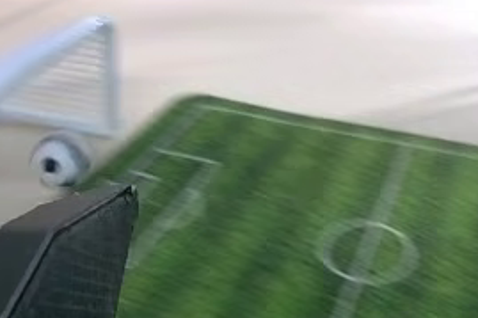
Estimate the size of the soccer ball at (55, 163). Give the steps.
Physical size: about 2.1 cm
Edges: (39, 174), (85, 145)
Size in the image = sqrt((85 - 39)^2 + (174 - 145)^2) = 54 px
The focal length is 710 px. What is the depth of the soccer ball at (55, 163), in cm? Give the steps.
Distance from the camera = focal length * physical size / size in the image = 710 * 2.1 / 54 = 27.6 cm
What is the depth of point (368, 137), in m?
0.33
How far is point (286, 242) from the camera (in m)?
0.25
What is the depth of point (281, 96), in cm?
36.1
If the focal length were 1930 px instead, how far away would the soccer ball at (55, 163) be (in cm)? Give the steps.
Distance from the camera = focal length * physical size / size in the image = 1930 * 2.1 / 54 = 75.1 cm
